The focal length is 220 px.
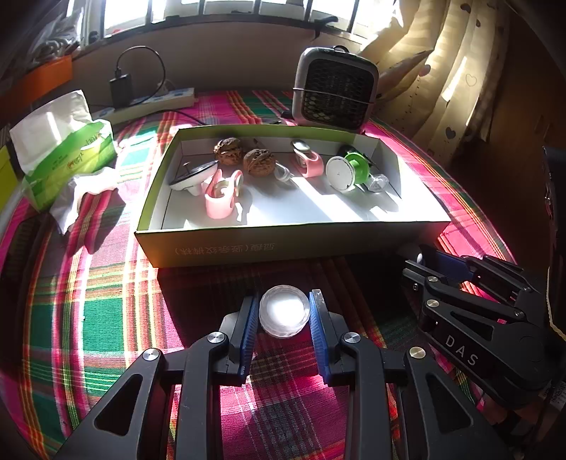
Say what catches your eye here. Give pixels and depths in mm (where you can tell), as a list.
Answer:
- box [293,243]: 128 mm
- grey fan heater [334,94]: 244 mm
- green tissue pack [67,149]
- charger [121,90]

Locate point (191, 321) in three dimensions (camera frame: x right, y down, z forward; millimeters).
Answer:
(-53, 46, 112)

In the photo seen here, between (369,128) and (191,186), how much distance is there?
0.364 m

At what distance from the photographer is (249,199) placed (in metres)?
0.177

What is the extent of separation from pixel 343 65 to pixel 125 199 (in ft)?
0.993

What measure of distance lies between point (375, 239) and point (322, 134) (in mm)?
143

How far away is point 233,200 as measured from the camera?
0.537 feet

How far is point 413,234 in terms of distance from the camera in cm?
15.2

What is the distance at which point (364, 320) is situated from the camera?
12.7 centimetres

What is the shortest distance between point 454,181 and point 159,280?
45.8 centimetres

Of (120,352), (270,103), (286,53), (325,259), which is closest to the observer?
(120,352)

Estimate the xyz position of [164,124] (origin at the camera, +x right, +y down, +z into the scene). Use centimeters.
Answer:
(-18.1, -17.9, 26.5)

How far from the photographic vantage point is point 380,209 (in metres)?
0.196

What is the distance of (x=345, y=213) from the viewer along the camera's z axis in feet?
0.602

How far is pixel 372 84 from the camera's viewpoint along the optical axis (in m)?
0.225

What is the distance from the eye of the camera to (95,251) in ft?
0.410

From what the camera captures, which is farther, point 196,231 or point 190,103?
point 190,103

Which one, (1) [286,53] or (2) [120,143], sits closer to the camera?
(2) [120,143]
